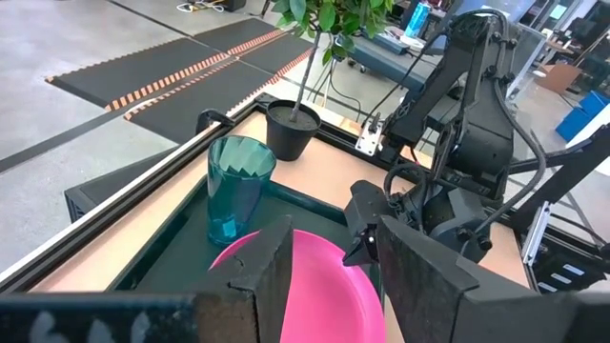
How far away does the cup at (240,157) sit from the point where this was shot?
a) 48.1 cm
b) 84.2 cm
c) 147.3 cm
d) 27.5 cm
a
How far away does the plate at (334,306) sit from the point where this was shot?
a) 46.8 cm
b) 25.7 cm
a
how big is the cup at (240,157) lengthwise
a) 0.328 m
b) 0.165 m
b
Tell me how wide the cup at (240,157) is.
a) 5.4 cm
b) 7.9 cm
b
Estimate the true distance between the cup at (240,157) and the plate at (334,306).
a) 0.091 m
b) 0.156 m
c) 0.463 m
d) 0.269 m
d
